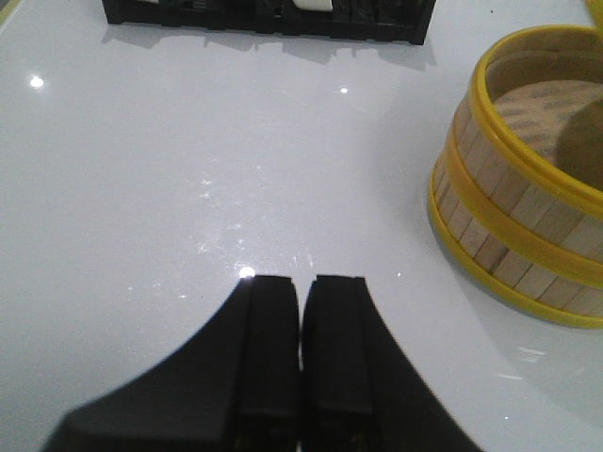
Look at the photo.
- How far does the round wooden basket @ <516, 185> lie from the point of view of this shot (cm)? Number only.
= 30.7
